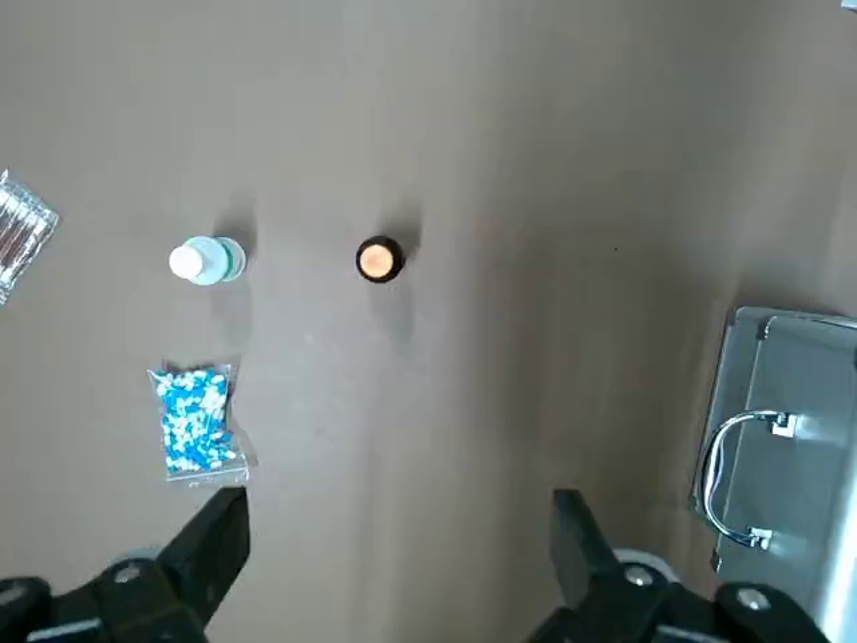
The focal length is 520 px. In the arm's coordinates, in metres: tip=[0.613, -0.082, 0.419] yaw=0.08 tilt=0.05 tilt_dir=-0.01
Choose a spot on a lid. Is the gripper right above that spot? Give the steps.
Lid: pixel (185, 260)
Spot straight below the gripper: (410, 325)
Offset right in the image: about -0.198 m
Offset up in the image: about 0.071 m
Image right, in the arm's axes = (cos(yaw), sin(yaw)) = (cos(0.08), sin(0.08)) = (0.997, 0.080)
Image up, in the arm's axes = (-sin(yaw), cos(yaw)) = (-0.080, 0.997)
Move = offset right * image right + offset up * image up = -0.198 * (0.997, 0.080) + 0.071 * (-0.080, 0.997) = (-0.203, 0.055) m
Goal = tip + move = (0.613, -0.082) + (-0.203, 0.055) = (0.410, -0.027) m
Distance to move = sqrt((-0.203)^2 + 0.055^2) = 0.210 m
Lined up (within 0.02 m)? 0.210 >= 0.02, so no
